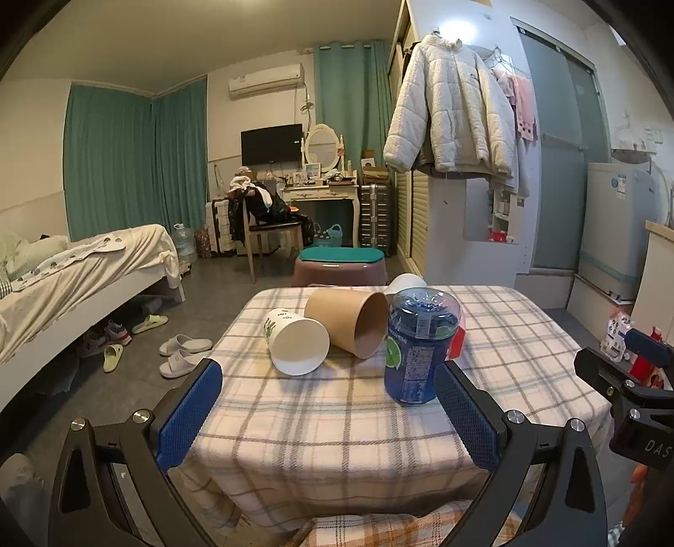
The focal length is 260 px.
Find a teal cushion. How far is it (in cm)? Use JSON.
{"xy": [341, 254], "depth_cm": 94.2}
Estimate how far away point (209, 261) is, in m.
2.70
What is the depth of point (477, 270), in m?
1.28
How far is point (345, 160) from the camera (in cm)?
252.3
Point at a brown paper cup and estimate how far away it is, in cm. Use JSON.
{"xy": [350, 324], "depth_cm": 29.1}
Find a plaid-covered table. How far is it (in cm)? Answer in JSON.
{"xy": [337, 421], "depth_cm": 23.3}
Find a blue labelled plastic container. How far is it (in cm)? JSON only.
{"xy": [421, 345], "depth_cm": 21.3}
